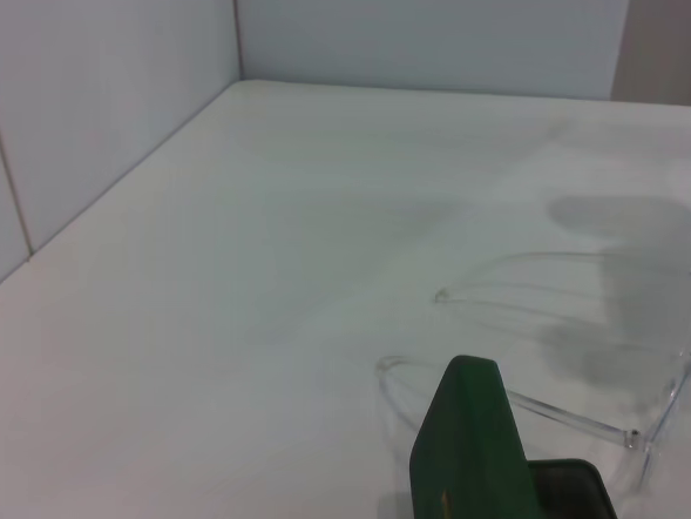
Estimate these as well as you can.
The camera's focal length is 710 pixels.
**Question:** Out of the spot at <283, 145> and the spot at <425, 287>, which is closer in?
**Answer:** spot at <425, 287>

**Question:** How far does the spot at <176, 91> sit from the spot at <593, 471>? Give it in centimeters. Just the number.
**Answer:** 49.5

**Question:** Estimate depth: the spot at <151, 289>. Give it in centimeters. Just the number.
**Answer:** 45.1

**Question:** In this picture, how far from the camera is the spot at <176, 91>? Give it in centimeters. Just the number.
**Answer:** 65.4

**Question:** What is the true 3D distance from the spot at <666, 58> to the spot at <12, 463>? Give it in centimeters. Just the number.
**Answer:** 164.2

